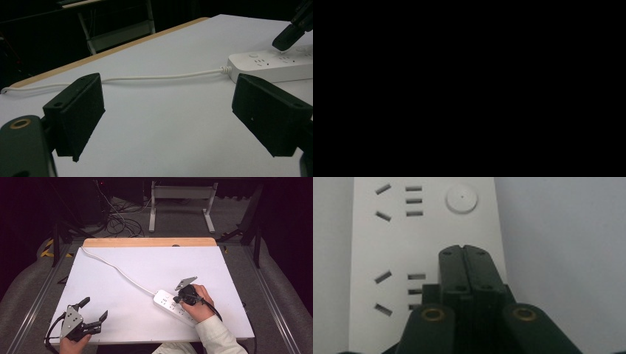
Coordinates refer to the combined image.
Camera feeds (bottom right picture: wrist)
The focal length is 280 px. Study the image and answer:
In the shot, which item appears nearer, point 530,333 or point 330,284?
point 530,333

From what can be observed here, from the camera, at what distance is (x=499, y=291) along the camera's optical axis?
0.249ft

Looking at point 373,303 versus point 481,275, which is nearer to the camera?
point 481,275

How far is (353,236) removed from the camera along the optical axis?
0.384ft

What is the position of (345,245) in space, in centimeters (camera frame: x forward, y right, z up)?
(14.6, -6.8, 1.1)

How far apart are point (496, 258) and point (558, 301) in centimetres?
5.3

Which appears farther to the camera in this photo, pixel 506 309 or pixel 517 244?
pixel 517 244

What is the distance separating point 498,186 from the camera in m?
0.168

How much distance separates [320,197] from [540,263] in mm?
132

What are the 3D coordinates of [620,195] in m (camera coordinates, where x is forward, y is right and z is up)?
(0.178, 0.089, 0.042)

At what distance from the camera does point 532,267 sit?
0.524ft

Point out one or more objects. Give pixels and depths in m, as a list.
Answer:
- strip [417,226]: 0.122 m

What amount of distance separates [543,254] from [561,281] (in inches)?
0.68

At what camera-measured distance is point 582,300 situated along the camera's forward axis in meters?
0.159

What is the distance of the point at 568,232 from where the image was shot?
168mm

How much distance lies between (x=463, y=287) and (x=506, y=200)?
0.102m

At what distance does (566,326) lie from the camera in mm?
155

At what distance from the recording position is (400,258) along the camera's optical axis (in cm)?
11.7
